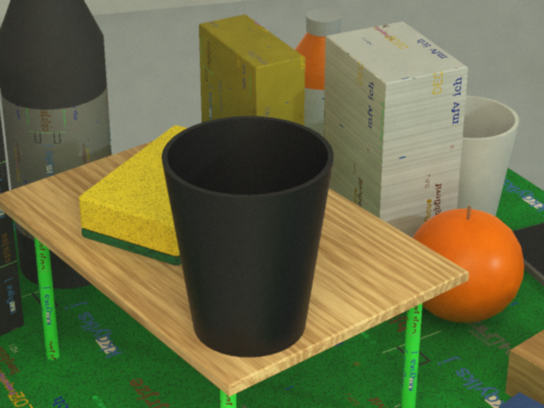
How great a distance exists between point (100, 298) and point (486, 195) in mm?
312

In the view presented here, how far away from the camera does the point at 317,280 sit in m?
0.81

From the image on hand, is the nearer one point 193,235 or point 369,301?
point 193,235

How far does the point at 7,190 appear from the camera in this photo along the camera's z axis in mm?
930

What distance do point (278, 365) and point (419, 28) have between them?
3.05m

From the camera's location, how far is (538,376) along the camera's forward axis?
89.1cm

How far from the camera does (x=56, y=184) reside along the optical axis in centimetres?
91.5

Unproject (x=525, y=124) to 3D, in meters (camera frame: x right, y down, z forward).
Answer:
(0.597, -0.187, 3.225)

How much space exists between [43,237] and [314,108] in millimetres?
357

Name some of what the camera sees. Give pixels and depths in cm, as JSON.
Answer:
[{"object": "cup", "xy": [248, 235], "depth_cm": 69.7}]

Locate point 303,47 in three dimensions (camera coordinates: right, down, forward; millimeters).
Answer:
(26, -131, 1144)

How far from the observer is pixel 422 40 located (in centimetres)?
101.3

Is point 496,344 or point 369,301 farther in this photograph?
point 496,344

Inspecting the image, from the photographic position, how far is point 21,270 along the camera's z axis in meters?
1.05

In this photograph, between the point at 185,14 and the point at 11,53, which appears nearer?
the point at 11,53

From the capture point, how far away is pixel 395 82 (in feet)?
3.12

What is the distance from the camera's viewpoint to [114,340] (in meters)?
0.97

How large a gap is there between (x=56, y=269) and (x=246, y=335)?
318 mm
